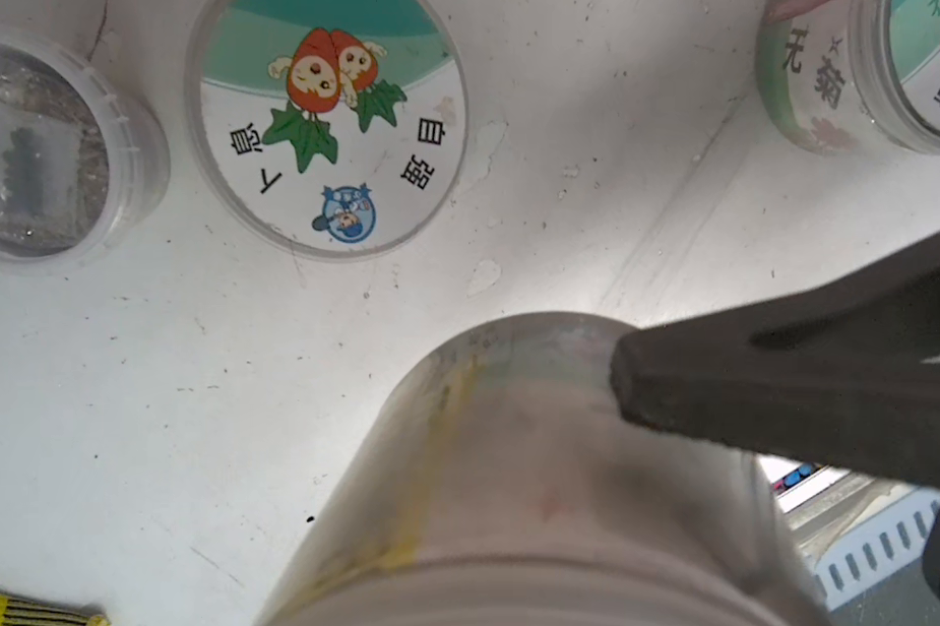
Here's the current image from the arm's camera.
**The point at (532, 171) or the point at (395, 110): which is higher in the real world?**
The point at (395, 110).

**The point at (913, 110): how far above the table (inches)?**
About 3.5 inches.

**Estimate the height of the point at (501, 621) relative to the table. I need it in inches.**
About 10.2 inches.

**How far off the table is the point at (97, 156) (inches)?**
About 2.4 inches.

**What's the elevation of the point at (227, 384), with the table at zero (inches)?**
About 0.0 inches.

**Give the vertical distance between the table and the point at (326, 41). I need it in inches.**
About 3.4 inches.

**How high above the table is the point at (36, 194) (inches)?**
About 2.3 inches.

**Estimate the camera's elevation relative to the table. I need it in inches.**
About 12.2 inches.

